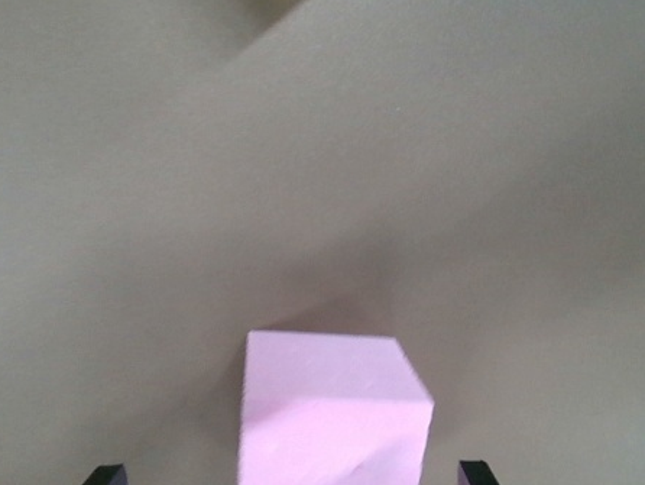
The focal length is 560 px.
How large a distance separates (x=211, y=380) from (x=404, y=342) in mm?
84

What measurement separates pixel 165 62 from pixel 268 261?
8.4cm

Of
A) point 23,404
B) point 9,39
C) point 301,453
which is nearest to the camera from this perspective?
point 301,453

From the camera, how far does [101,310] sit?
8.85 inches

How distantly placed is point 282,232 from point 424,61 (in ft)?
0.28

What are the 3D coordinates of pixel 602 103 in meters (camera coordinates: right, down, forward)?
(0.114, -0.057, 0.228)

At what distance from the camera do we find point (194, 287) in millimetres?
227

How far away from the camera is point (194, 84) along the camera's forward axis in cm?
20.9

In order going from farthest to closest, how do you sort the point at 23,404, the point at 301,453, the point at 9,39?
1. the point at 23,404
2. the point at 9,39
3. the point at 301,453

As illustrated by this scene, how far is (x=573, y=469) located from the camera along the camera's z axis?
0.867 feet

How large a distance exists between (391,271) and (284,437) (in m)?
0.09

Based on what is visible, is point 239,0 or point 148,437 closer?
point 239,0

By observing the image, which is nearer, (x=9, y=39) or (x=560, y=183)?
(x=9, y=39)

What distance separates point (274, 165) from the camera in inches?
8.64

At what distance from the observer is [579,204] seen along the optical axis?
236 mm

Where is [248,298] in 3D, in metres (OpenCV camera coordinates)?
(-0.030, 0.023, 0.230)

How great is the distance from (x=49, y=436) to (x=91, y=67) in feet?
0.50

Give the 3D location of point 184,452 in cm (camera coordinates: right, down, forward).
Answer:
(-6.0, 9.2, 24.1)

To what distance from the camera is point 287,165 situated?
22.0 cm

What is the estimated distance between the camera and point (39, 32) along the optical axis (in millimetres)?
202

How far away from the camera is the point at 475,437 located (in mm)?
255

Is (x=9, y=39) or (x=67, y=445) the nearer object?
(x=9, y=39)

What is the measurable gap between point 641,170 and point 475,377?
0.11m
